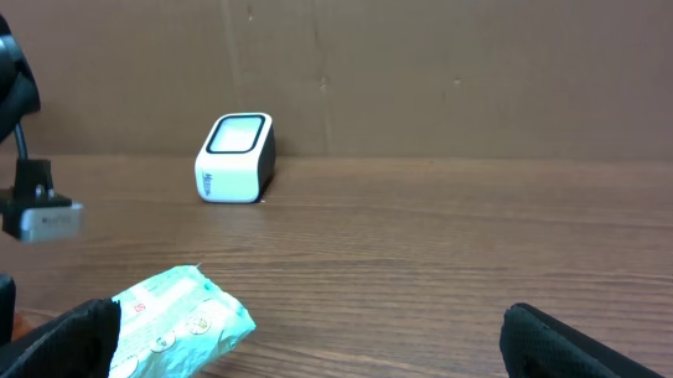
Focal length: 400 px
The gripper is lined up with the pale green packet at [186, 322] once it moves 64 millimetres left and 84 millimetres down.
Relative to the gripper, the small white barcode scanner at [236, 159] is on the left.
In the gripper's forward direction, the gap from the tips to the small white barcode scanner at [236, 159] measures 410 millimetres.
The remaining forward travel before the fingers are even with the pale green packet at [186, 322] is 83 millimetres.
